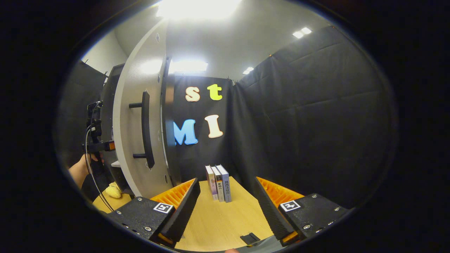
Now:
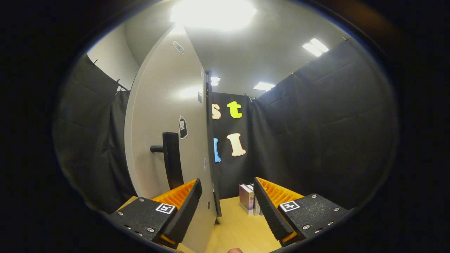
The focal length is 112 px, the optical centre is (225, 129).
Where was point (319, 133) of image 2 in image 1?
[295, 115]
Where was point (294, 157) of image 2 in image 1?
[270, 140]
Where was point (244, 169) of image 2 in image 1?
[220, 151]
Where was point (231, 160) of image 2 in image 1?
[208, 142]
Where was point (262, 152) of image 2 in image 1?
[240, 134]
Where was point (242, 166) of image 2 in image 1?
[219, 148]
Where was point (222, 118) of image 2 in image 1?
[201, 100]
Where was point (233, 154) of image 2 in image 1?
[210, 135]
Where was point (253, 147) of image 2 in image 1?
[231, 129]
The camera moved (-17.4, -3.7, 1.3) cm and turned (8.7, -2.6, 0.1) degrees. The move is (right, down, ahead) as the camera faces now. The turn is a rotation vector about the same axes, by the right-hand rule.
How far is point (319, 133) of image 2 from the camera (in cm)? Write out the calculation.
Same point in image 1: (295, 115)
Lens distortion: too large to triangulate
Depth by eye ≈ 55.6 cm
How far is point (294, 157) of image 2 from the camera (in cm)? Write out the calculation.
Same point in image 1: (270, 140)
Lens distortion: too large to triangulate
Depth by eye ≈ 75.8 cm
